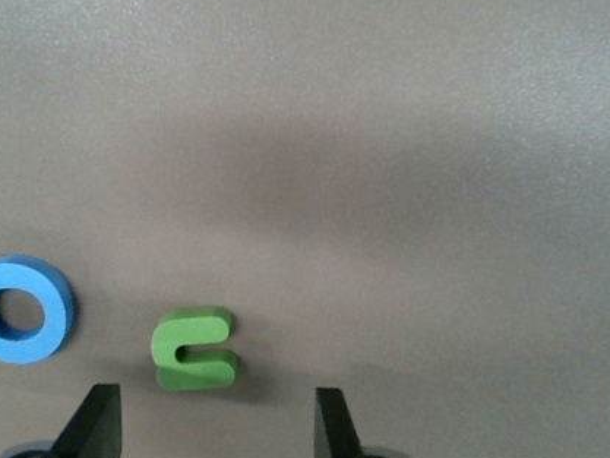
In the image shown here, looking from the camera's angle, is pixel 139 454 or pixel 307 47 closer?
pixel 307 47

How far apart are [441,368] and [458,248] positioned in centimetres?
4.0

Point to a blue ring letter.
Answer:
(15,309)

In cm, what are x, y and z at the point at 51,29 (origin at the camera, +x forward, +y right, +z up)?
(14.8, -6.9, 5.5)

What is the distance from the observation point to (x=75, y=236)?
0.164 m

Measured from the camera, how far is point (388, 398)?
0.185 m

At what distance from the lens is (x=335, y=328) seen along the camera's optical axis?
0.177 m

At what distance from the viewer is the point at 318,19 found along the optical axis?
6.01 inches

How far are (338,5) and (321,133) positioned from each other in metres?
0.035

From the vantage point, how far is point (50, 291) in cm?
16.2

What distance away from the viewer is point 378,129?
16.2 centimetres

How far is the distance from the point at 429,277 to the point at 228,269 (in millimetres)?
60

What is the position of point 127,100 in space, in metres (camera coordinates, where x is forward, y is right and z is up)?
(0.154, -0.050, 0.036)

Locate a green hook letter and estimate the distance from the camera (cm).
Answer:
(196, 348), 17.6 cm

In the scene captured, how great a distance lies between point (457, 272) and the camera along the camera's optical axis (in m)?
0.175

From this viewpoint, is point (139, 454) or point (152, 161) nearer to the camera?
point (152, 161)

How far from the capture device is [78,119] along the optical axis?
155 mm
